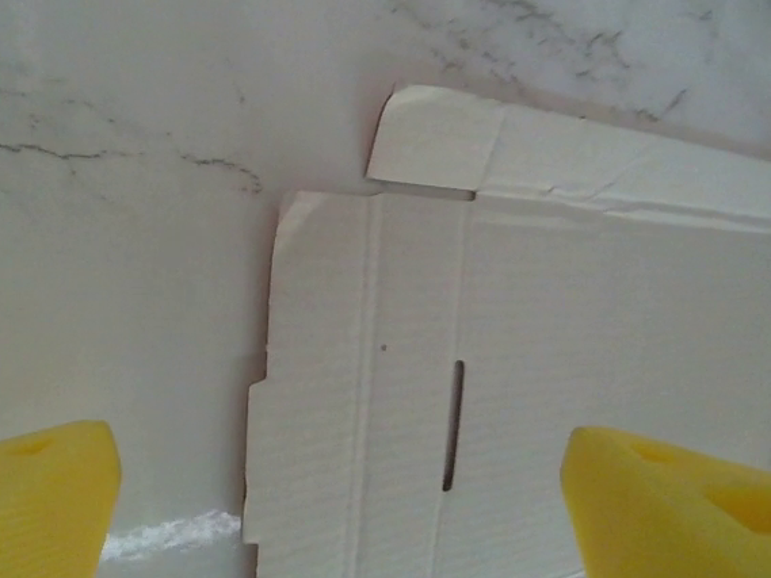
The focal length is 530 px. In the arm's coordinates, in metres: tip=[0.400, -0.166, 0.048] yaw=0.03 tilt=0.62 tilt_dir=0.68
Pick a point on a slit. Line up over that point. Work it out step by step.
Slit: pixel (460, 364)
Spot straight below the gripper: (267, 391)
Offset right in the image ≈ 0.059 m
Offset up in the image ≈ -0.002 m
Image right, in the arm's axes = (cos(yaw), sin(yaw)) = (cos(0.03), sin(0.03)) = (1.000, 0.030)
Image up, in the arm's axes = (-sin(yaw), cos(yaw)) = (-0.030, 1.000)
Move = offset right * image right + offset up * image up = 0.059 * (1.000, 0.030) + (-0.002) * (-0.030, 1.000) = (0.059, 0.000) m
Goal = tip + move = (0.400, -0.166) + (0.059, 0.000) = (0.459, -0.166) m
Distance to move = sqrt(0.059^2 + 0.000^2) = 0.059 m
Lined up already (within 0.02 m)? 0.059 >= 0.02, so no
